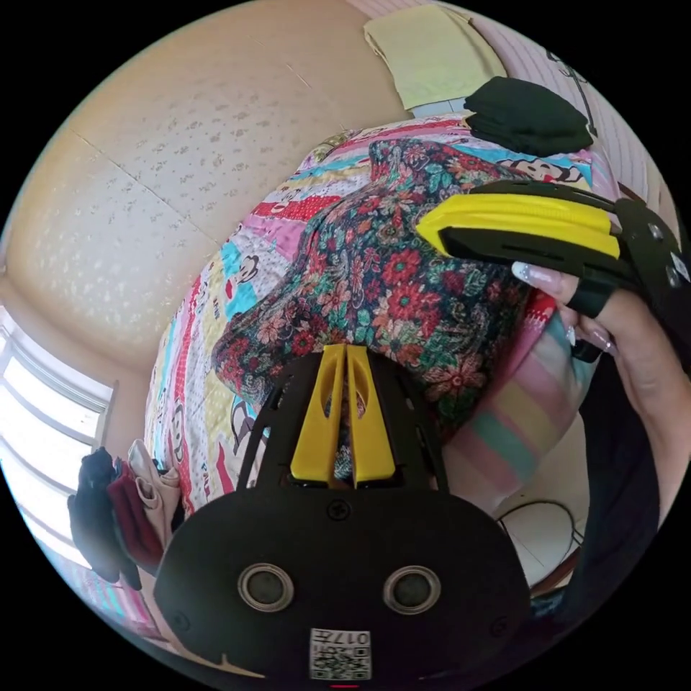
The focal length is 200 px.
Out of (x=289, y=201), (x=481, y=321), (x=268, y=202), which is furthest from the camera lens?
(x=268, y=202)

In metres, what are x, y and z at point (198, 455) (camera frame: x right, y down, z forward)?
(-0.339, 0.230, 0.342)

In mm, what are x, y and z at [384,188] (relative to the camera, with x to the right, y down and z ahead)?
(44, -206, 204)

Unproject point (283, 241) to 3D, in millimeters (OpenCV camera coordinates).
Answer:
(-202, -341, 550)

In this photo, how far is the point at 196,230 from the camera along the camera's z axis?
1.067 meters

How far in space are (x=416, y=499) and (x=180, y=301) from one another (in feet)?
6.280

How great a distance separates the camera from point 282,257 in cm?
51.2

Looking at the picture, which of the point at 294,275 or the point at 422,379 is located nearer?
the point at 422,379

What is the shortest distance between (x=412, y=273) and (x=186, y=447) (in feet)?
2.018

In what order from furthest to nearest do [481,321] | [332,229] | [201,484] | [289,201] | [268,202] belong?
1. [268,202]
2. [289,201]
3. [201,484]
4. [332,229]
5. [481,321]

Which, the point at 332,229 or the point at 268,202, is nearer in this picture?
the point at 332,229

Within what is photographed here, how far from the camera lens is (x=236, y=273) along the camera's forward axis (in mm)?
654

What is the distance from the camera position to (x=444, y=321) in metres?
0.144

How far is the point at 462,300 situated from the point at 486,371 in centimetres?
6.0

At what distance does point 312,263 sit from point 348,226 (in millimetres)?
71

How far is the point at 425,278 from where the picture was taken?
154 mm

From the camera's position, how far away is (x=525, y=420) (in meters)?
0.125

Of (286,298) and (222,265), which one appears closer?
(286,298)

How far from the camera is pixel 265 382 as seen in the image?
0.209 metres

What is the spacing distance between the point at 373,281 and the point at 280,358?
130 millimetres

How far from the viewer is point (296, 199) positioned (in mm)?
757

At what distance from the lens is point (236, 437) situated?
292 millimetres

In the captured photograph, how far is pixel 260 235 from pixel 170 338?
92.7 centimetres
